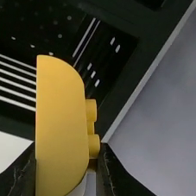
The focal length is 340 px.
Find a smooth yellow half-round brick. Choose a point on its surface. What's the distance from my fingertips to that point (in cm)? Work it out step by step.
Where the fingertips would meet: pixel (69, 147), depth ≈ 14.9 cm
Smooth yellow half-round brick: pixel (60, 132), depth ≈ 12.8 cm
Ahead = object depth - fingertip depth = 12.8 - 14.9 = -2.1 cm
Right of the fingertips ≈ -0.3 cm
Down from the fingertips ≈ -0.8 cm
Straight-line distance = √(ahead² + right² + down²) = √((-2.1)² + (-0.3)² + (-0.8)²) = 2.3 cm
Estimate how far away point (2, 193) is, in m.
0.09
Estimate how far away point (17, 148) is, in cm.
37.6
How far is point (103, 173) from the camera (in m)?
0.10
